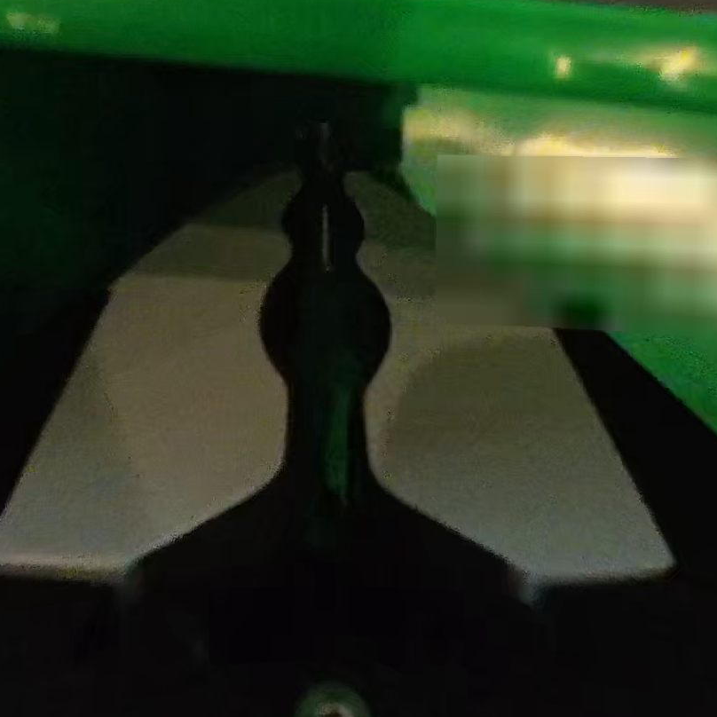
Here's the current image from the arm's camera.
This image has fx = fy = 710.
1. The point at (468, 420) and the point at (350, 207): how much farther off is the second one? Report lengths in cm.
3.2cm.
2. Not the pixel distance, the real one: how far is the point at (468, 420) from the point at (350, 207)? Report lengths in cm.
4.7cm.
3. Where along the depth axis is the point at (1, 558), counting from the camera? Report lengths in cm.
6.7cm.
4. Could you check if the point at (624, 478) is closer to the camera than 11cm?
Yes.
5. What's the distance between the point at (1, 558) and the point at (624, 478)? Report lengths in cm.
6.0cm.
